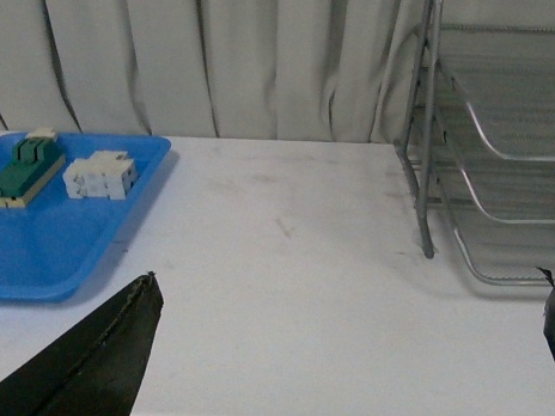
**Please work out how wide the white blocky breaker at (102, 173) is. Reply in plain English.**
I'd say 8.9 cm.

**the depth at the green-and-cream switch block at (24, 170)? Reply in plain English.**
Maybe 61.5 cm.

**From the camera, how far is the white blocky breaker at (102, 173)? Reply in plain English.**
I'd estimate 59.6 cm.

